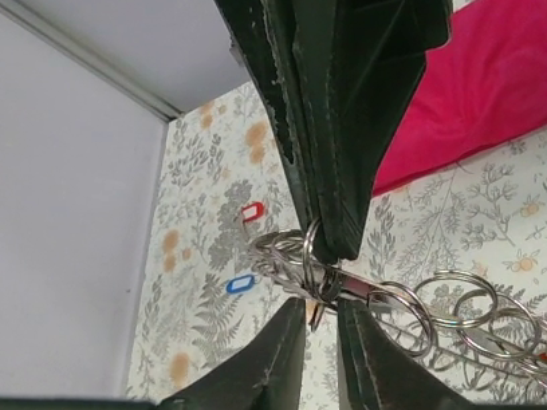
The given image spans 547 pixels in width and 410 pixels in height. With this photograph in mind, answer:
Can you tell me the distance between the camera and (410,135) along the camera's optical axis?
0.60 meters

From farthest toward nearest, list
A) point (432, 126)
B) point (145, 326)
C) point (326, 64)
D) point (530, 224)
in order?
1. point (145, 326)
2. point (432, 126)
3. point (530, 224)
4. point (326, 64)

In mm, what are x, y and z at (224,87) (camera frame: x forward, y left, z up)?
(998, 88, 215)

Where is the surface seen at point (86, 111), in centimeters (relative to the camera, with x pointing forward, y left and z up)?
(92.2, 31.0, 15.4)

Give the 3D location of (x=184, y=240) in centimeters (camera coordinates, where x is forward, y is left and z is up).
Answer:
(83.9, 13.8, -5.7)

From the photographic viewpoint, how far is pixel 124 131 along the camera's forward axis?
3.190 feet

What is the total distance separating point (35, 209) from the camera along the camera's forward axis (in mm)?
800

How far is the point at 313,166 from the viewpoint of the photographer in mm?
134

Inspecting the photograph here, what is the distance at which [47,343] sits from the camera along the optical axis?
75.4 cm

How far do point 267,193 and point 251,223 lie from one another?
1.89 inches

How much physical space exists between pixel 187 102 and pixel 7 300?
48.9 cm

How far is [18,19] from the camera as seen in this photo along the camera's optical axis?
866 millimetres

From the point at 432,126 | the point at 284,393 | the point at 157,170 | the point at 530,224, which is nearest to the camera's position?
the point at 284,393

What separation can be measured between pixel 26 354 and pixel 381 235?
1.661 feet

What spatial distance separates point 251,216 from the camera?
0.76 meters

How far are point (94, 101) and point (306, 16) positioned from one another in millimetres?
881

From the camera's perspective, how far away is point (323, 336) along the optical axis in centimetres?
59.1

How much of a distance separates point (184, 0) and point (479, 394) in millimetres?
701

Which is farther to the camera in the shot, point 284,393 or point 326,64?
point 326,64

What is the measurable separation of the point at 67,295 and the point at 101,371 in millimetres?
127

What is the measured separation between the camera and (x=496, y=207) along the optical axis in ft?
1.70

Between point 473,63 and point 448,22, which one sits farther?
point 473,63

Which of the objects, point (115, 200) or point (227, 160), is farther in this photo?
point (115, 200)
